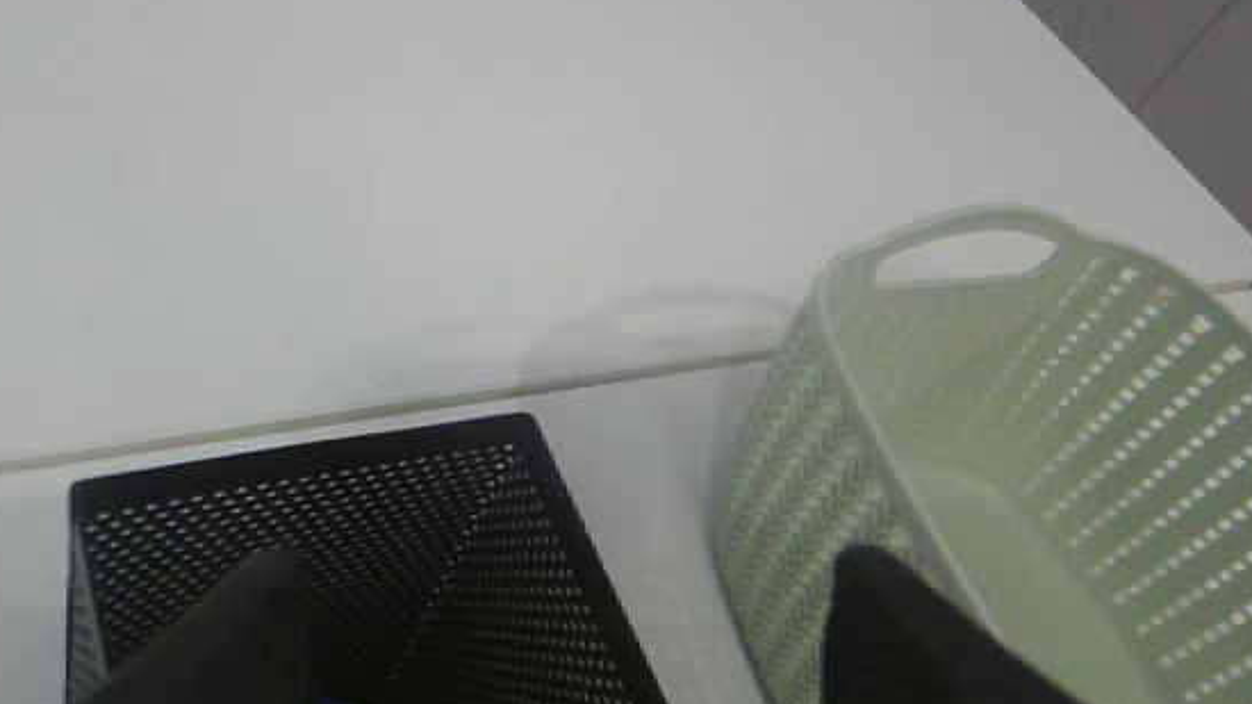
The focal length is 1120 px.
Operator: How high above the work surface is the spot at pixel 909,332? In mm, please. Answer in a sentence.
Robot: Measured up from the work surface, the spot at pixel 909,332 is at 58 mm.
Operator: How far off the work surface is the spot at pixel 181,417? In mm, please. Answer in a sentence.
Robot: The spot at pixel 181,417 is 0 mm above the work surface.
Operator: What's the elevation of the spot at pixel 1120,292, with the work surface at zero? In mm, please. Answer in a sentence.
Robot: The spot at pixel 1120,292 is 79 mm above the work surface.
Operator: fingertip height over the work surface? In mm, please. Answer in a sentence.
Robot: To bring its tips level with the work surface, the hand must descend 141 mm.
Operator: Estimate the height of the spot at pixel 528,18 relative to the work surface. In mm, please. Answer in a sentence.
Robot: The spot at pixel 528,18 is 0 mm above the work surface.
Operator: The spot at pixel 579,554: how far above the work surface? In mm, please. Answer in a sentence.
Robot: Relative to the work surface, the height of the spot at pixel 579,554 is 104 mm.
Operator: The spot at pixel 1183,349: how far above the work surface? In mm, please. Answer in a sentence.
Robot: Relative to the work surface, the height of the spot at pixel 1183,349 is 75 mm.
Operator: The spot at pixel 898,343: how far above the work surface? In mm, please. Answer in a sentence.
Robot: Relative to the work surface, the height of the spot at pixel 898,343 is 54 mm.
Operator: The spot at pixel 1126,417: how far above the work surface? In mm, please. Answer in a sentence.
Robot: Measured up from the work surface, the spot at pixel 1126,417 is at 49 mm.
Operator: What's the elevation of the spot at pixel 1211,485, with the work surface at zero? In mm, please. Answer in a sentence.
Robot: Relative to the work surface, the height of the spot at pixel 1211,485 is 53 mm.
